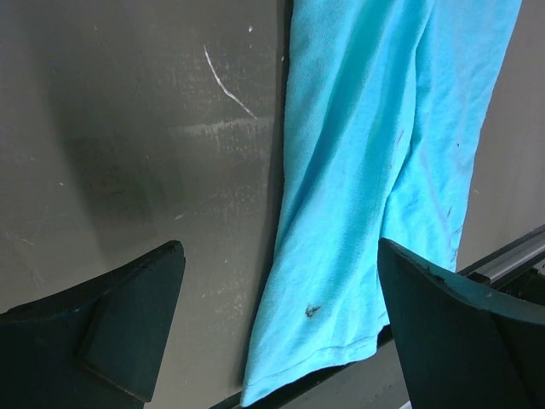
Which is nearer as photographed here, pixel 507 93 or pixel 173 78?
pixel 173 78

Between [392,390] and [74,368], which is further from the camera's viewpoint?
[392,390]

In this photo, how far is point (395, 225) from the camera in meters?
0.246

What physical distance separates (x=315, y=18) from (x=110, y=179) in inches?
4.45

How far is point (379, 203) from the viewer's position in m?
0.210

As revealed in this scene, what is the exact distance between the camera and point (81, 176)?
0.132 meters

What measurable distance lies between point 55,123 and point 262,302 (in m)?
0.143

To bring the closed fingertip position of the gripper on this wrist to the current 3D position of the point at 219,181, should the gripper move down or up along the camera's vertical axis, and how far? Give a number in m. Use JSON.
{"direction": "up", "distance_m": 0.031}

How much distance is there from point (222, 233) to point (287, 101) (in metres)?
0.075

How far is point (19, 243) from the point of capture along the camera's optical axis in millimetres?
129

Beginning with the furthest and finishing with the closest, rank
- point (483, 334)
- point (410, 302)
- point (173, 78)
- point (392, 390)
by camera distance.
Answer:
point (392, 390) → point (173, 78) → point (410, 302) → point (483, 334)

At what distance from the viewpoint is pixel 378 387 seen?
13.13 inches

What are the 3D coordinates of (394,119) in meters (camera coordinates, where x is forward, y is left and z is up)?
(0.187, -0.067, 0.048)

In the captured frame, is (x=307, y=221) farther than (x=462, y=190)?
No

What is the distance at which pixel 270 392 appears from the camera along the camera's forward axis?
241mm

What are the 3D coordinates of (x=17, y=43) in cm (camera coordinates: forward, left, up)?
(10.9, 8.6, 5.4)

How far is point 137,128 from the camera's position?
0.137 metres

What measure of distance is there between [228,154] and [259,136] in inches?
0.73

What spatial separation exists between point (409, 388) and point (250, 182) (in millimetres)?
114

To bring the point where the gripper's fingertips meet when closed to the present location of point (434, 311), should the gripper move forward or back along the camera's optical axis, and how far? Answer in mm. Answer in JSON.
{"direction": "back", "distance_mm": 57}

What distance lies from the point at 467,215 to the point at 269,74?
0.831 ft

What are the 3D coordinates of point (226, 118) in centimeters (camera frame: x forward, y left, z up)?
(15.6, 2.4, 4.1)

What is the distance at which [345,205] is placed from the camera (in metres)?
0.204

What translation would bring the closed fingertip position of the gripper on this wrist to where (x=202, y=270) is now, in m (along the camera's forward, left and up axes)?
(0.029, 0.041, -0.016)

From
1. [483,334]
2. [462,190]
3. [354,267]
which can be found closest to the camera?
[483,334]

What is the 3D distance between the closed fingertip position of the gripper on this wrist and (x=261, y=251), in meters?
0.048

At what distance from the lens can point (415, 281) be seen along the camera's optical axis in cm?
10.5
